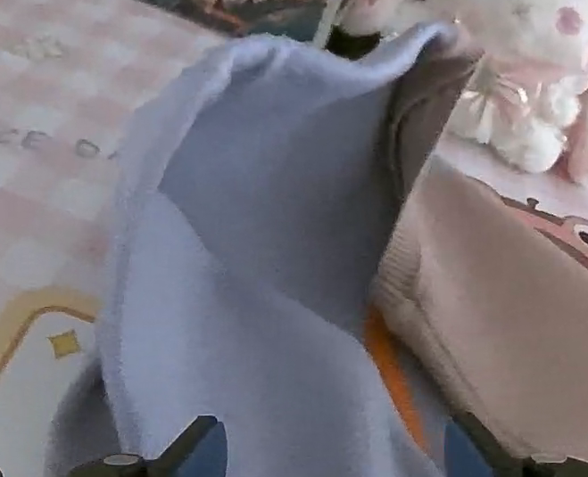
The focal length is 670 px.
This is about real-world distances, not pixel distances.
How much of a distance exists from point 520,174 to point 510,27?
0.11 metres

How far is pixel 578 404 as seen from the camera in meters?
0.28

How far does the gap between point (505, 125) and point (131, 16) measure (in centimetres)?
29.4

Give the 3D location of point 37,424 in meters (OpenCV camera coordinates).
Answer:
(-0.093, 0.066, 0.221)

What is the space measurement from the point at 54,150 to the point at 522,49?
0.31 meters

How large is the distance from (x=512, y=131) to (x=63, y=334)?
0.34m

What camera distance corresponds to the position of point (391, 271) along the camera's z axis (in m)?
0.28

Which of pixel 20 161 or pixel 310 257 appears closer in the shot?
pixel 310 257

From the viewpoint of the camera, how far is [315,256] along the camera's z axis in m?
0.29

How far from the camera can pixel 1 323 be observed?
24.9 cm

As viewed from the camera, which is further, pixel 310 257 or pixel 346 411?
pixel 310 257

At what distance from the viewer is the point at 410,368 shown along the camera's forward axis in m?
0.28

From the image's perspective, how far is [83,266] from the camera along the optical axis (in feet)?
0.94

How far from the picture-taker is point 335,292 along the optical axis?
0.29 metres

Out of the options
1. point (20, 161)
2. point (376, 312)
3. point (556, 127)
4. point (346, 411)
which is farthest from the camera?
point (556, 127)

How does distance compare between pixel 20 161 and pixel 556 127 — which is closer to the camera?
pixel 20 161

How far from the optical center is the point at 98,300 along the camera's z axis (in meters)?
0.27

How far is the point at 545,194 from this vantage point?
0.46 meters

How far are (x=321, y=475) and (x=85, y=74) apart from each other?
0.30 metres

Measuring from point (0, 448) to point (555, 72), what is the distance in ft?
1.32

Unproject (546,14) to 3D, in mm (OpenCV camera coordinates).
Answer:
(168, -154, 411)

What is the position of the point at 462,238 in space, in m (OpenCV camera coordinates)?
(0.082, 0.000, 0.319)

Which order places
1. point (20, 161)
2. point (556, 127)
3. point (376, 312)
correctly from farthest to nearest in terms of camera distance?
point (556, 127), point (20, 161), point (376, 312)
